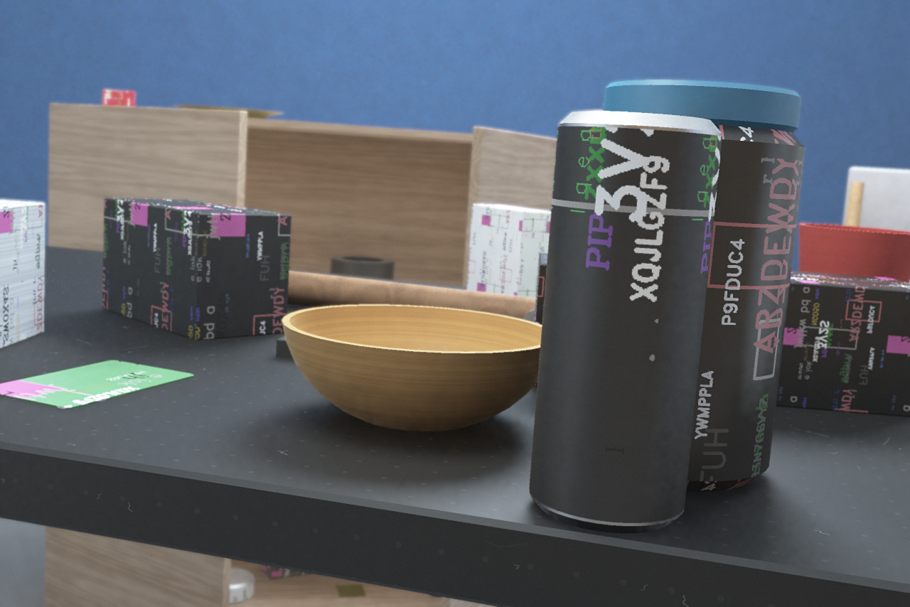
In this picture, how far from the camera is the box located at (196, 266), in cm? 59.4
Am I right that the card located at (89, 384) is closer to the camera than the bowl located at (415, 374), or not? no
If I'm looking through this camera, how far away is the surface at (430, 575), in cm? 33.9
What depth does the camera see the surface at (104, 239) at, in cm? 68.2
